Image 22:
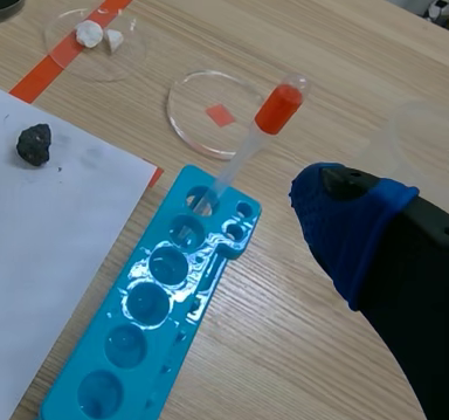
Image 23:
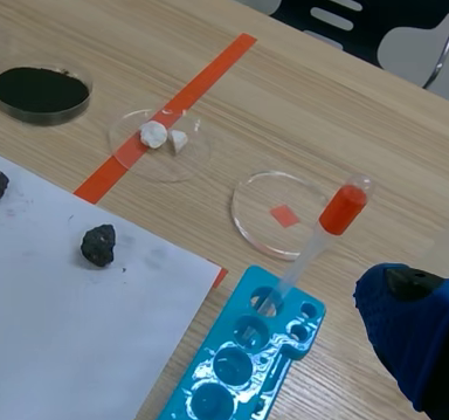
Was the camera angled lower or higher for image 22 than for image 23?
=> lower
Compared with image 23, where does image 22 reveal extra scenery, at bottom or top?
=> bottom
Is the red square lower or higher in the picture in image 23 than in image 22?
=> lower
